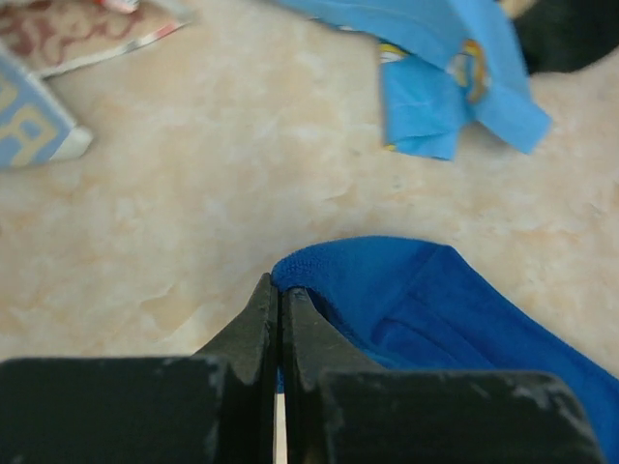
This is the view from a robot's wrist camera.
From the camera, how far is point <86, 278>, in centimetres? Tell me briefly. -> Point <86, 278> sits 28.3 cm from the camera.
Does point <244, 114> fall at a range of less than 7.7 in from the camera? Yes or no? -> no
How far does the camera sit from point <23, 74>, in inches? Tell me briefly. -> Measured from the camera, point <23, 74> is 10.7 in away.
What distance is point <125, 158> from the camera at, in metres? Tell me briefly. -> The distance between the lens and point <125, 158> is 0.297 m.
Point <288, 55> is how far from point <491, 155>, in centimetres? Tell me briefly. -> Taking depth into account, point <491, 155> and point <288, 55> are 17.4 cm apart.
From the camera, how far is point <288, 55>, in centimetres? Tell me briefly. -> Along the camera's viewing axis, point <288, 55> is 32.1 cm out.
